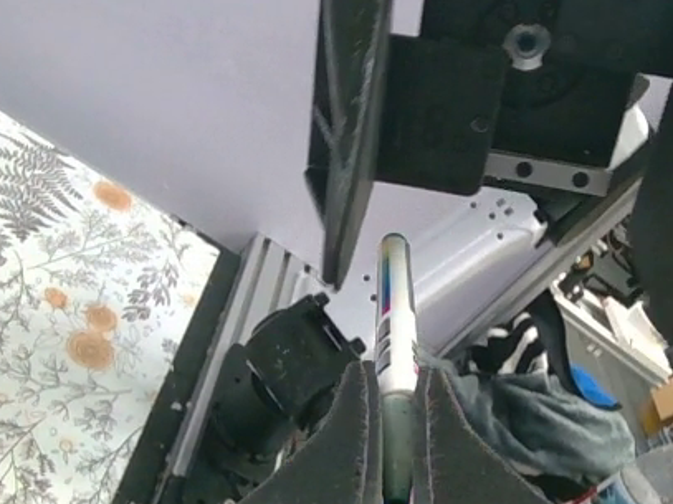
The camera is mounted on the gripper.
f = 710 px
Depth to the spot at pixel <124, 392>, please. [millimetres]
About 589 mm.
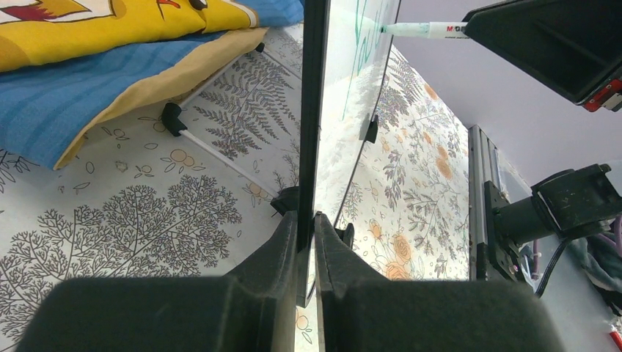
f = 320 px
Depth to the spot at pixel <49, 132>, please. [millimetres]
About 146 mm.
